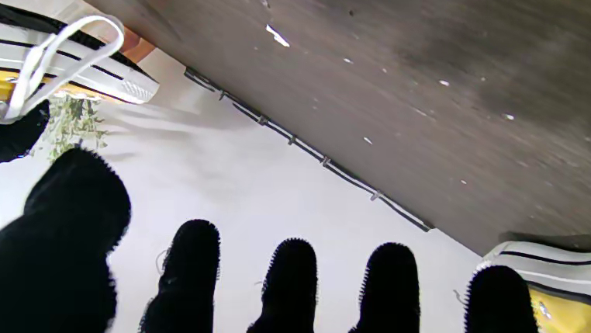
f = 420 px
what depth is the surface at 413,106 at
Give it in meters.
0.207 meters.
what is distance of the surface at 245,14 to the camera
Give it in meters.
I'd estimate 0.237 meters.
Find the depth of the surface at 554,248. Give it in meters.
Looks like 0.257 meters.
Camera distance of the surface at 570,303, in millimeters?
The surface at 570,303 sits about 190 millimeters away.
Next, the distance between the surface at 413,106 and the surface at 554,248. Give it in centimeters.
Somewhere around 12.9 centimeters.
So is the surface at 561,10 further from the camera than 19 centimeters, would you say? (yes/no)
No
